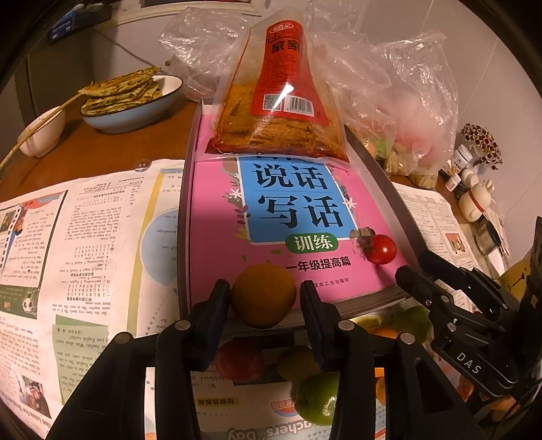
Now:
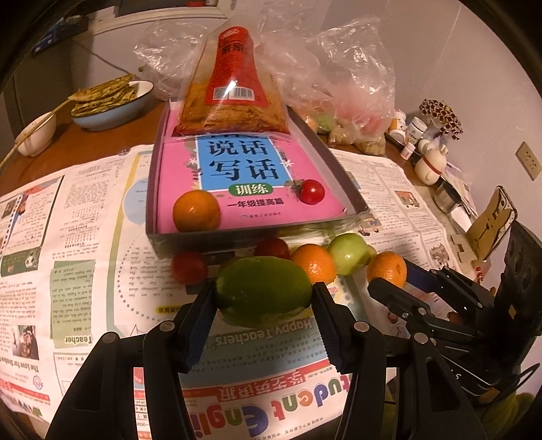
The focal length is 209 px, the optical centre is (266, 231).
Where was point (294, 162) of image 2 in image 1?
[357, 201]
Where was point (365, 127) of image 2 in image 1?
[423, 158]
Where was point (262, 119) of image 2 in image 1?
[322, 141]
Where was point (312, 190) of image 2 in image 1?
[384, 249]
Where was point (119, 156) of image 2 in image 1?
[135, 172]
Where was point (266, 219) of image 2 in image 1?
[333, 289]
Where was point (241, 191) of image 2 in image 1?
[301, 246]
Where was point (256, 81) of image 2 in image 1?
[313, 90]
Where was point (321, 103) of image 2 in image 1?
[384, 127]
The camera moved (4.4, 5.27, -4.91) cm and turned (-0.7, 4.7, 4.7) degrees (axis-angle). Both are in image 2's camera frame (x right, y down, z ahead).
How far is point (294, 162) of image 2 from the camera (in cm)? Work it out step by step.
Same point in image 1: (357, 201)
Lens distortion: too large to triangulate
Depth by eye ≈ 28.4 cm
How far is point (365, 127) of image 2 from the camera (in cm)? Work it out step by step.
Same point in image 1: (423, 158)
Lens distortion: too large to triangulate
Depth by eye ≈ 33.6 cm
